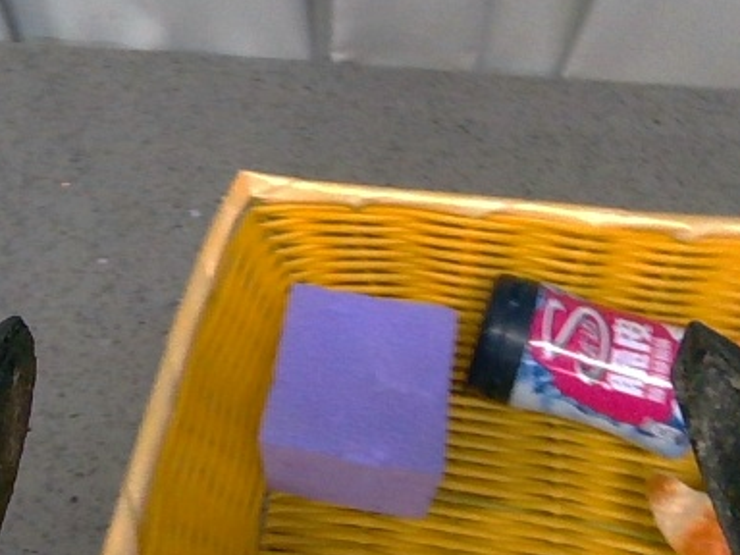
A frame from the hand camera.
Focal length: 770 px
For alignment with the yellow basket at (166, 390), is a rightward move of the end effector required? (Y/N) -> N
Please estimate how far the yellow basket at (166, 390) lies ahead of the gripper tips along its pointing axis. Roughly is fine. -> 112 mm
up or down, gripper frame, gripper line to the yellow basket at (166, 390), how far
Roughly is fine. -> 113 mm down
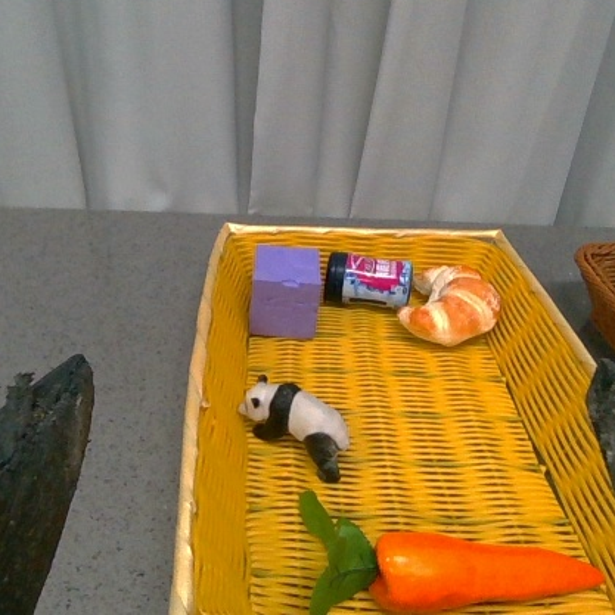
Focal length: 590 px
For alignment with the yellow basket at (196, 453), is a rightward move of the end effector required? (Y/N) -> N
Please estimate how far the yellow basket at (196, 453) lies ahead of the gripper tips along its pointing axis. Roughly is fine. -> 161 mm
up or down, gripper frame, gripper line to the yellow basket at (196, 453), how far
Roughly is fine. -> 193 mm down
